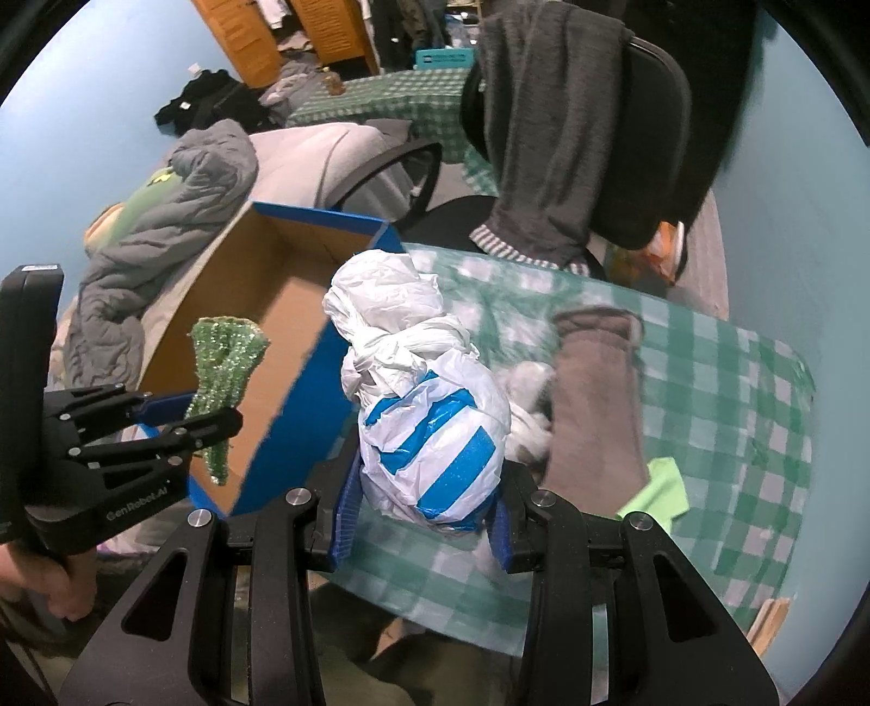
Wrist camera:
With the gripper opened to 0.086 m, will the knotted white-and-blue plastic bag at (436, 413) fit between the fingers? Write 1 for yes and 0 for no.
1
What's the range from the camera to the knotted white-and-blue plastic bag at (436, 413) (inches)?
Approximately 3.5 in.
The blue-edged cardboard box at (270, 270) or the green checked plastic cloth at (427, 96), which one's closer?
The blue-edged cardboard box.
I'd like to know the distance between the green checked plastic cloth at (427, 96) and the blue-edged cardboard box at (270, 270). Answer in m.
Approximately 1.266 m.
